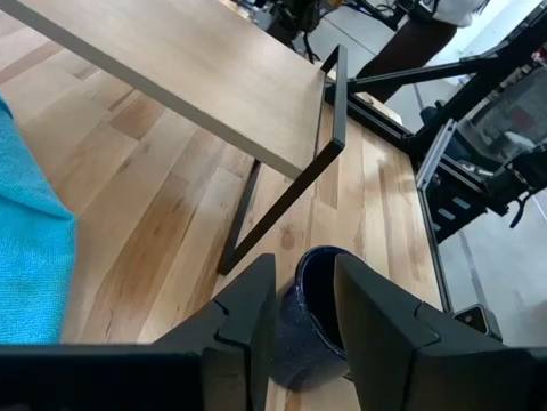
depth from camera for the point at x=121, y=109
Use mm.
About 419 millimetres from the camera.

If you measured from the camera, how much farther would the point at x=385, y=214 be than the point at x=429, y=323? Use mm.
The point at x=385, y=214 is 518 millimetres farther back.

distance from camera to the point at x=307, y=162? Use mm.
The camera is 269 millimetres from the point at x=307, y=162.

Can you tell how far the point at x=120, y=319 is from the camera? Use mm.
I'd say 278 millimetres.

Give the depth of the point at x=471, y=216 relative to the camera. Use mm.
I'd estimate 849 millimetres.

